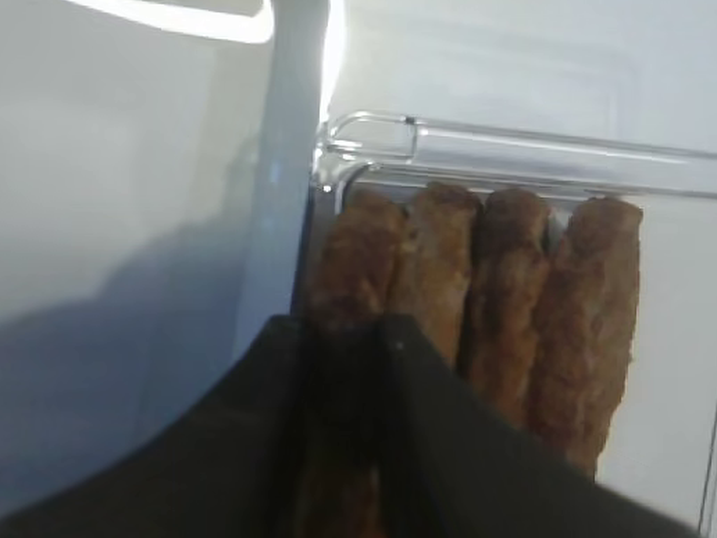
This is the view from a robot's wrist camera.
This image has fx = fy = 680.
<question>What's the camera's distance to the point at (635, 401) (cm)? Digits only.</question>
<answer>26.2</answer>
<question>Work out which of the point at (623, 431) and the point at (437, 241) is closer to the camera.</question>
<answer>point at (437, 241)</answer>
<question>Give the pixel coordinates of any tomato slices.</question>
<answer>can't see any tomato slices</answer>
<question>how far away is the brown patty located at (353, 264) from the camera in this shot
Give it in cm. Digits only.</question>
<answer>12.4</answer>
